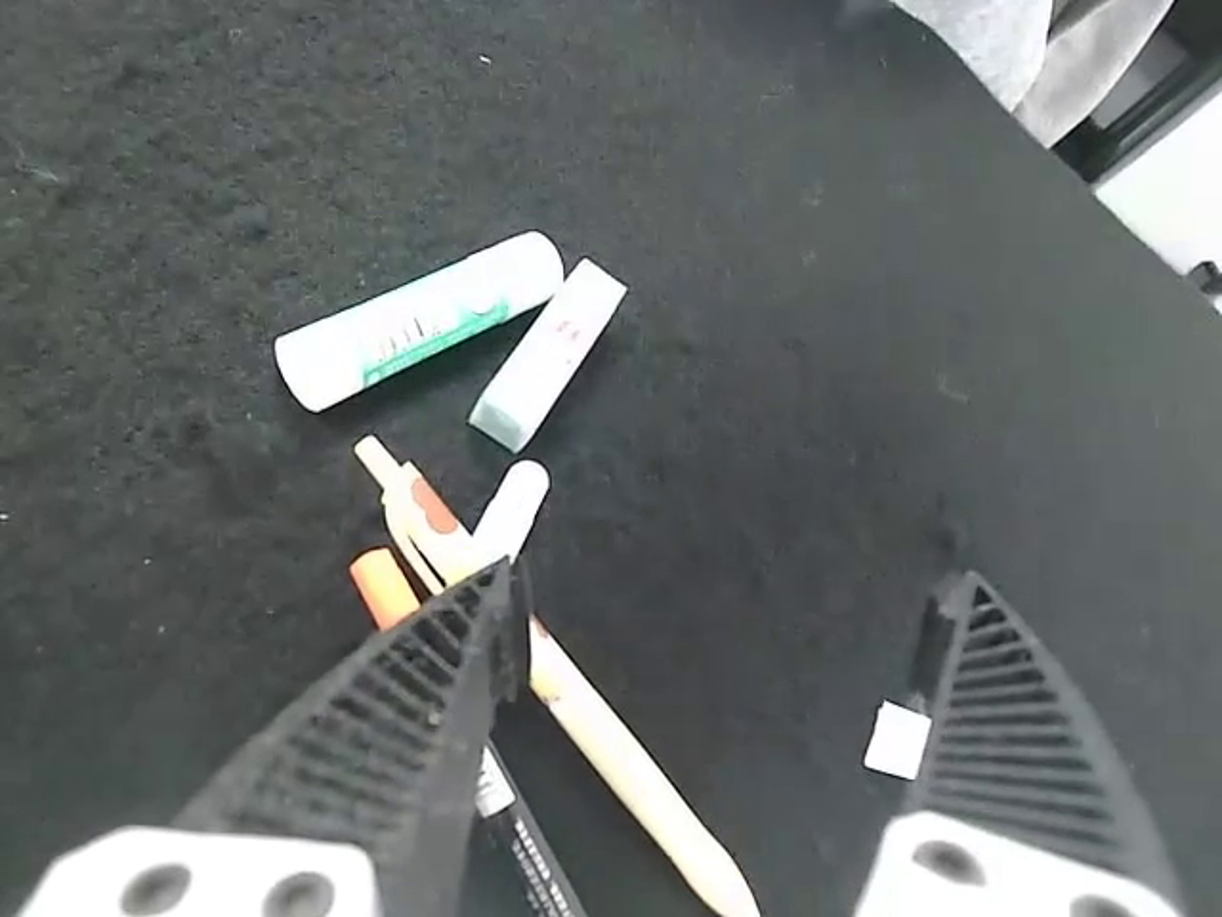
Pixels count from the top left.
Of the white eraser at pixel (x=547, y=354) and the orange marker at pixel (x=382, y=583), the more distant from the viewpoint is the white eraser.
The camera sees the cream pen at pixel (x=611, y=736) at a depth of 8 inches.
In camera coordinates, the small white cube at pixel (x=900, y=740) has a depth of 9 inches.
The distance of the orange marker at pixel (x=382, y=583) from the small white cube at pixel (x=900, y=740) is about 6 inches.
